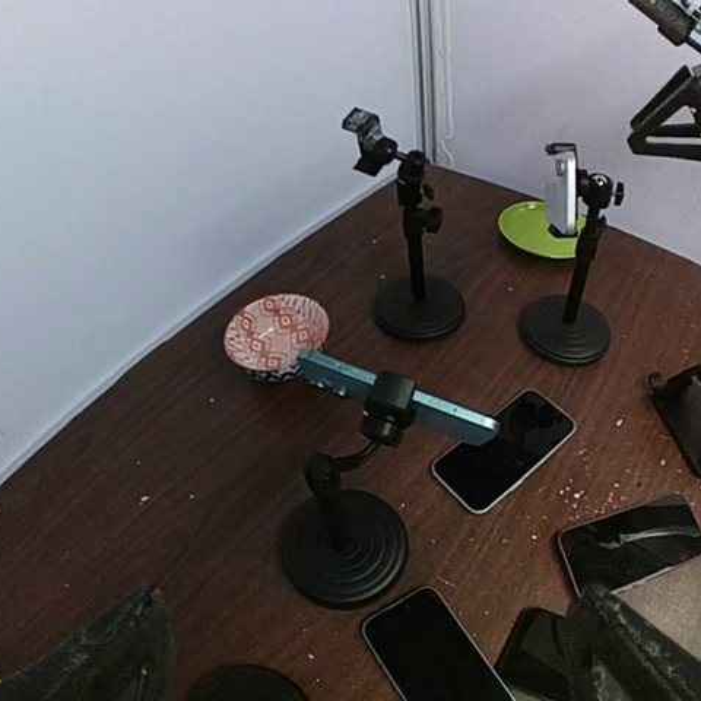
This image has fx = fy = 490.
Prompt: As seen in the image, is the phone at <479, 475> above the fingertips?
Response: yes

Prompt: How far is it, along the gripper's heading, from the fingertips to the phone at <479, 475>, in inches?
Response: approximately 12 inches

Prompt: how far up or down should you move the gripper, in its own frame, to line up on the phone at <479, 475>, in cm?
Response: 19 centimeters down

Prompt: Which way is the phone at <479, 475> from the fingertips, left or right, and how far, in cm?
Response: 10 centimeters to the right

